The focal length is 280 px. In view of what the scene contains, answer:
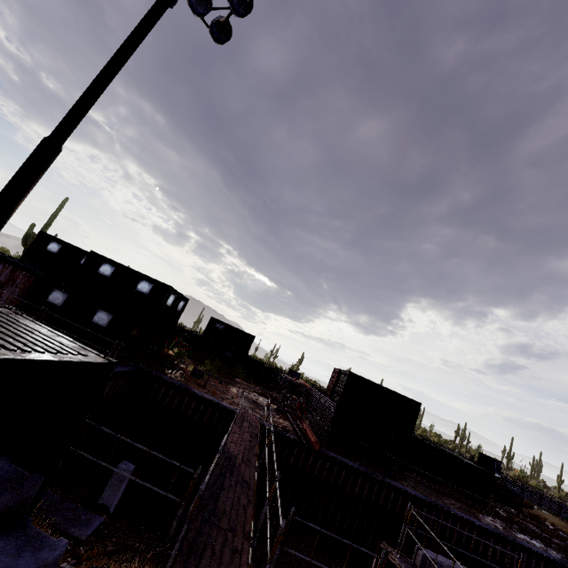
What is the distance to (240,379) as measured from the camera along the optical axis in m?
32.2

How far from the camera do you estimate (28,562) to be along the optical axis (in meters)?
2.64

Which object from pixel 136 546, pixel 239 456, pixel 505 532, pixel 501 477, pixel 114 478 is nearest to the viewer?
pixel 136 546

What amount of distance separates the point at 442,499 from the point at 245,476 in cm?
1662

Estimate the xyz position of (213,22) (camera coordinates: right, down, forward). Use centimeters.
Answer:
(-175, -648, 704)

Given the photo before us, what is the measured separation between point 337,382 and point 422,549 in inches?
647

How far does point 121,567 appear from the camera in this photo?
433 centimetres

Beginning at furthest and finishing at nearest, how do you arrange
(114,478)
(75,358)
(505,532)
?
1. (505,532)
2. (114,478)
3. (75,358)

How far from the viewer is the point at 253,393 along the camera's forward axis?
26.6 m

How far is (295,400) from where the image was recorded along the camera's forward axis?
84.0ft

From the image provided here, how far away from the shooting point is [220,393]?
63.2 feet

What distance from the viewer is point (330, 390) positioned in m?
25.8

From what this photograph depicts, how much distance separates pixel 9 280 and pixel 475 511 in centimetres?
3155

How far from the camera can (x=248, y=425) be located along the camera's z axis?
1484cm

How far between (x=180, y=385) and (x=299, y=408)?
10461mm

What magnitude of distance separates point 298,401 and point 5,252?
8894cm

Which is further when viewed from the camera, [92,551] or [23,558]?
[92,551]

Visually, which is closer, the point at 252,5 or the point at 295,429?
the point at 252,5

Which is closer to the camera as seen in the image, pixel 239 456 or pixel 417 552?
pixel 417 552

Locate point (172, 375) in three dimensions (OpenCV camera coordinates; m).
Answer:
(-7.29, 6.01, 18.58)

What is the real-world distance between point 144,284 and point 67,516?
52.3 feet

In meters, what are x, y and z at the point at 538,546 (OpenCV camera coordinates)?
(15.70, 16.19, 17.53)

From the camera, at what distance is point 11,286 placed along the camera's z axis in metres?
16.0
